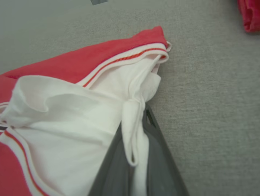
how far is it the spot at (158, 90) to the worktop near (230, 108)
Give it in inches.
2.3 inches
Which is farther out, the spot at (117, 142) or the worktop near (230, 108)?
the worktop near (230, 108)
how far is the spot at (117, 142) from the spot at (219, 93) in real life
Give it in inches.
3.6 inches
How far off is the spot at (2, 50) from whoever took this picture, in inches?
10.6 inches
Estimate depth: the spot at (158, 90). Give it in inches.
4.8 inches
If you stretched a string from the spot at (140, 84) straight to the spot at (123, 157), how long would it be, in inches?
2.1 inches
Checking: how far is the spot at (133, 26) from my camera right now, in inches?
7.4 inches
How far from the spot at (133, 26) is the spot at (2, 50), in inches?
11.0 inches
